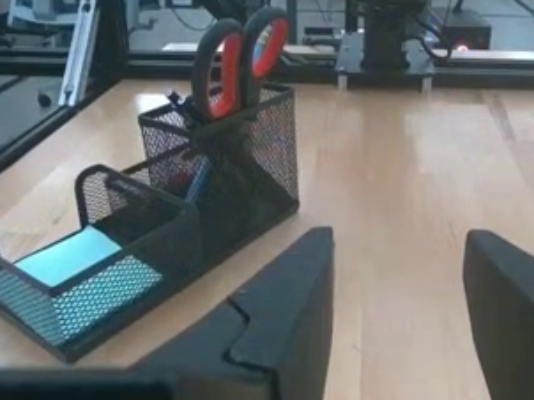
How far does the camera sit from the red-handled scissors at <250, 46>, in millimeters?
350 mm
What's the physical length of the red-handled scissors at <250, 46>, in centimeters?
7.2 cm
